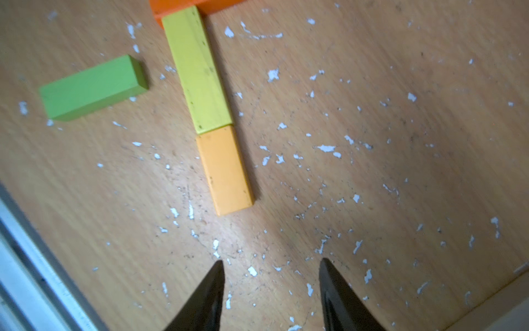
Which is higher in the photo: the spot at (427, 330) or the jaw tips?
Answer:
the jaw tips
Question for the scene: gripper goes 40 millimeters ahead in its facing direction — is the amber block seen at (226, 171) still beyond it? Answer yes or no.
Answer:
yes
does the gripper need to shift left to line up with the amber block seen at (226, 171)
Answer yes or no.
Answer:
yes
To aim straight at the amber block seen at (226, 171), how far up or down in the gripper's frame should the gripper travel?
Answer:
up 21 millimeters
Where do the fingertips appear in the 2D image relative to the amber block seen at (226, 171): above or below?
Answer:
below
